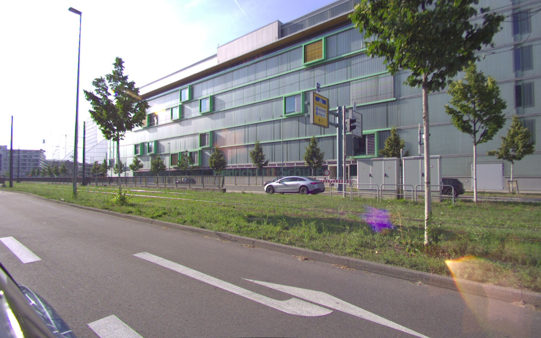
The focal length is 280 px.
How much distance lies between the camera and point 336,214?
10.4 metres

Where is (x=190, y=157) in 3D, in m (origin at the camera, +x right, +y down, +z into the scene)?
(-16.93, -2.20, 62.56)

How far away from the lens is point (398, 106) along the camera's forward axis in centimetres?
3506

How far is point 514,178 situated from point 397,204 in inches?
926

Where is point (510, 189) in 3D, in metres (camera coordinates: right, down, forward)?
(21.00, 1.80, 24.14)

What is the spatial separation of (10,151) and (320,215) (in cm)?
4441

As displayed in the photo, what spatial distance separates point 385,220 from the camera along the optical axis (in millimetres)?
8850

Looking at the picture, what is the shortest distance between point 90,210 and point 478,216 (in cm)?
1416

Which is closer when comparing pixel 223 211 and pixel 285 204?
pixel 223 211

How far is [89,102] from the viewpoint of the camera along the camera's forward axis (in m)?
12.3

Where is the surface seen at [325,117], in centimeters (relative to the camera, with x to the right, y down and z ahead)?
(463, -388, 2205)

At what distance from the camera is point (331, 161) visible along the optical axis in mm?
40609

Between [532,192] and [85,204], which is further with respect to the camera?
[532,192]

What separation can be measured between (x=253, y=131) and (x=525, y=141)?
36514 mm

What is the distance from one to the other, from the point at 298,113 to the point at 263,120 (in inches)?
314

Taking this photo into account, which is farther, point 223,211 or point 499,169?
point 499,169

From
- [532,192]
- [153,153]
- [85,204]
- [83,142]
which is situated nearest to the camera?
[85,204]

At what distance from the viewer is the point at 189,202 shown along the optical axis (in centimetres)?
1507

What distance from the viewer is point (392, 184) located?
1495 cm

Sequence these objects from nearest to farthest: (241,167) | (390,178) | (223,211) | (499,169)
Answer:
(223,211) → (390,178) → (499,169) → (241,167)

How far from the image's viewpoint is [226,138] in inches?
2177

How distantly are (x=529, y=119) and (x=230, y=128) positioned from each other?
42503 millimetres

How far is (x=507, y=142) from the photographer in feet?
79.2
